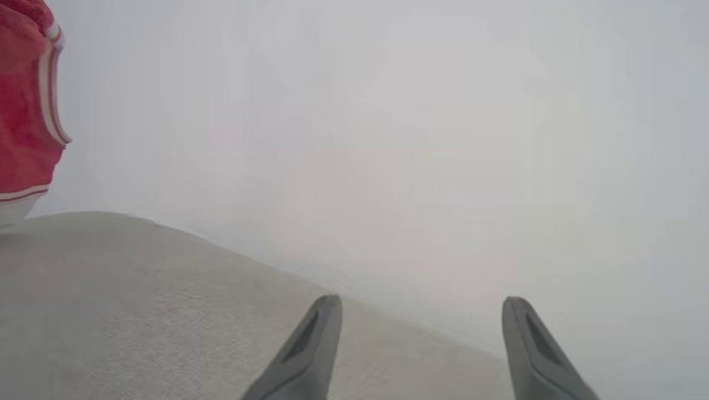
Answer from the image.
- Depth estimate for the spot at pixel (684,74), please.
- The camera is 37.8 centimeters from the spot at pixel (684,74).
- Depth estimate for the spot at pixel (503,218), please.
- The camera is 50.4 centimeters from the spot at pixel (503,218).
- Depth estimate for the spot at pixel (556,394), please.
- The camera is 6.7 centimeters from the spot at pixel (556,394).
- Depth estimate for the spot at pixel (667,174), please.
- The camera is 40.1 centimeters from the spot at pixel (667,174).
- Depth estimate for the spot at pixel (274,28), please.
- The camera is 60.9 centimeters from the spot at pixel (274,28).
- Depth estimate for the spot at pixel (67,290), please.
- The camera is 40.3 centimeters from the spot at pixel (67,290).
